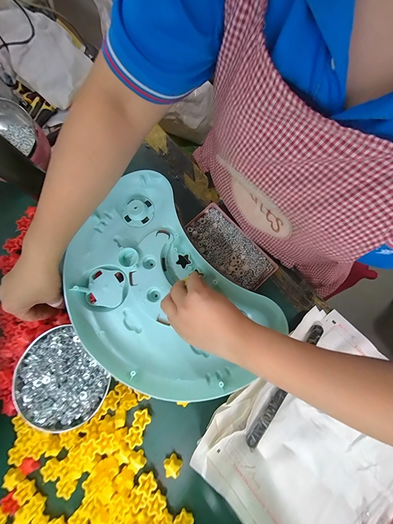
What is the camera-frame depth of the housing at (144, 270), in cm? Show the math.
Opposite edges: (91, 215), (242, 388)
Physical size across the view ≈ 33.9 cm
Apparent size = √((242 - 91)² + (388 - 215)²) = 230 px
Focal length ≈ 220 px
Distance from the camera = focal length · physical size / apparent size = 220 · 33.9 / 230 = 32.4 cm
